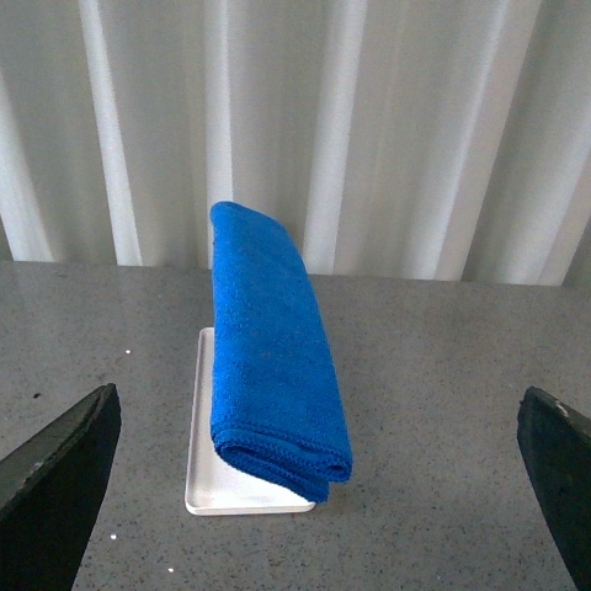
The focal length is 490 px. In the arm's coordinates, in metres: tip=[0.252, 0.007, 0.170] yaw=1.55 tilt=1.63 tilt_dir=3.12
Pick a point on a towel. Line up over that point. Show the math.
Towel: at (270, 346)
Spot straight below the gripper: below the picture
Error right in the picture: about -0.004 m
Error up in the picture: about 0.217 m
Picture right, in the arm's axes = (cos(yaw), sin(yaw)) = (cos(1.55), sin(1.55)) = (0.021, 1.000)
Picture up, in the arm's axes = (-sin(yaw), cos(yaw)) = (-1.000, 0.021)
Move = error right * picture right + error up * picture up = -0.004 * (0.021, 1.000) + 0.217 * (-1.000, 0.021) = (-0.217, 0.001) m
Target = tip + move = (0.252, 0.007) + (-0.217, 0.001) = (0.035, 0.008) m
Distance to move = sqrt((-0.217)^2 + 0.001^2) = 0.217 m
Lined up to begin with (within 0.02 m)? 0.217 >= 0.02, so no
